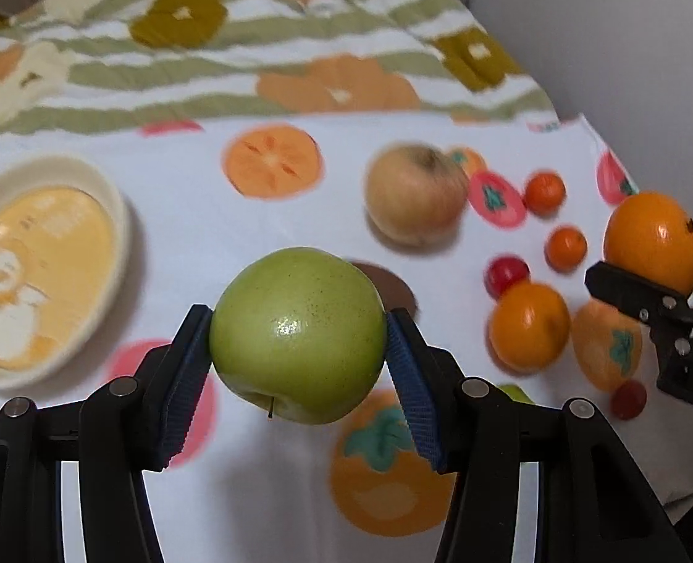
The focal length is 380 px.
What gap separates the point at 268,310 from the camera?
95 millimetres

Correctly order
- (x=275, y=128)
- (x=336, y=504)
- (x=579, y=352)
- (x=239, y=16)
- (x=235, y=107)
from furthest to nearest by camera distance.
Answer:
(x=239, y=16) → (x=235, y=107) → (x=275, y=128) → (x=579, y=352) → (x=336, y=504)

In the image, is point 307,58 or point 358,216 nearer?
point 358,216

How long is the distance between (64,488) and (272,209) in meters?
0.250

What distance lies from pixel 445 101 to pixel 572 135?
32.4 cm

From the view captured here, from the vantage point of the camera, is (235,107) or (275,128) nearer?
(275,128)

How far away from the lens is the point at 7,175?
0.717 feet

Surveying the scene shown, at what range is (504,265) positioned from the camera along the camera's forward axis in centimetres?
25.1

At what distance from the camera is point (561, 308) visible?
0.706ft

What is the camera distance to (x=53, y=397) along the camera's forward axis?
187 millimetres

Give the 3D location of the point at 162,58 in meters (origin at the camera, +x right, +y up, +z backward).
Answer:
(-0.372, 0.447, -0.612)

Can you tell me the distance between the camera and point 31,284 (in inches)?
8.28

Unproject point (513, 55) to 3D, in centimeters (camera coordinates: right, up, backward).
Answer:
(55.4, 67.5, -96.0)

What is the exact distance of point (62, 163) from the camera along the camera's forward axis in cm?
23.3

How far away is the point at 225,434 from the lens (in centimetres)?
20.2

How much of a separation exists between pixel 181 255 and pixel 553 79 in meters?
1.051

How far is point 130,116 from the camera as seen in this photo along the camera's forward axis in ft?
1.813

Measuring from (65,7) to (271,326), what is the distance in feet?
4.201

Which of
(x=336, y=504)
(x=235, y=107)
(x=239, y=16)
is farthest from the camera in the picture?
(x=239, y=16)

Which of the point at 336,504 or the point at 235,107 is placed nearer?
the point at 336,504

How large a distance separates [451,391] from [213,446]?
16.6cm

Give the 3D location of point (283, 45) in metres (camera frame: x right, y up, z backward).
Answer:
(-0.115, 0.456, -0.630)

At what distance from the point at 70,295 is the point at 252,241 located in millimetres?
139
